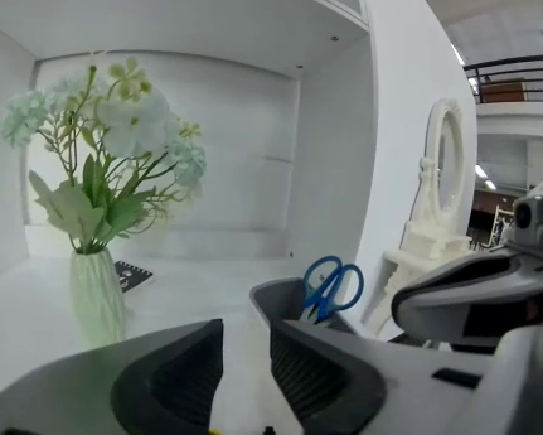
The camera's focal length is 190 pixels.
Distance from camera: which is greater, the surface at (284, 220) or the surface at (367, 136)?
The surface at (284, 220)

Compare the depth of the surface at (323, 237) and the surface at (203, 286); which is closer to the camera?
The surface at (203, 286)

Checking: how far is the surface at (247, 261) from the surface at (367, 136)? (Unit: mm)
368 millimeters

Tell me the distance from the camera to the surface at (295, 269). (Unit: mm)
460 millimeters

how far is it the surface at (295, 269) to the surface at (284, 220)
(Unit: mm)
141 millimeters

